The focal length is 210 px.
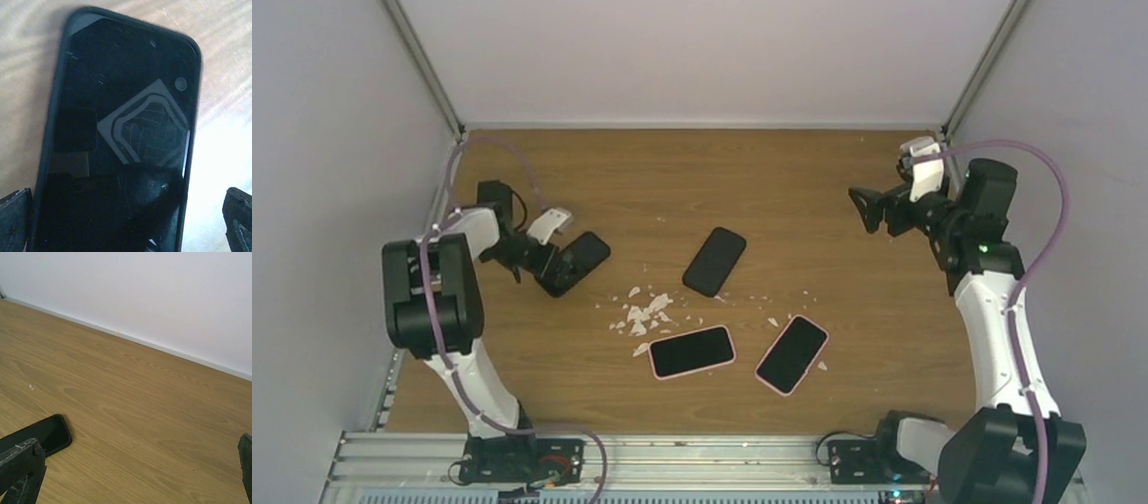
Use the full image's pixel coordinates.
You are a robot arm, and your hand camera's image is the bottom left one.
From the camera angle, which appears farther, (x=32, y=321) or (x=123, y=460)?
(x=32, y=321)

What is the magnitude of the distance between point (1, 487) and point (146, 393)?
0.397 metres

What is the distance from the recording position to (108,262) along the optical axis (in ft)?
1.653

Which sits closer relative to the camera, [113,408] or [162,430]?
[162,430]

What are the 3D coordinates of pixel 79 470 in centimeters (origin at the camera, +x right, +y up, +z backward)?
(-8.0, -15.8, -35.5)

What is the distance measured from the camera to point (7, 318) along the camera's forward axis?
2.350 ft

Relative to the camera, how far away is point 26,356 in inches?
22.42

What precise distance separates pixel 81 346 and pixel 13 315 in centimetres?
31.9

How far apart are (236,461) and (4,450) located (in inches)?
16.12

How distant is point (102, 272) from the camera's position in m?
0.533

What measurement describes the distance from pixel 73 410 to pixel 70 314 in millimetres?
405

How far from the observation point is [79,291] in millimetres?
623

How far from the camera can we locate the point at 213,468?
338 mm

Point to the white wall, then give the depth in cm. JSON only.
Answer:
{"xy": [182, 304], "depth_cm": 47.3}

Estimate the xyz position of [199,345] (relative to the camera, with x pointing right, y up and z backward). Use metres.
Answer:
(0.190, 0.085, -0.521)

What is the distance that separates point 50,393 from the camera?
476 mm

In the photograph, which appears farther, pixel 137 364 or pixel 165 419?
pixel 137 364

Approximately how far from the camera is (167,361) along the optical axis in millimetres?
522
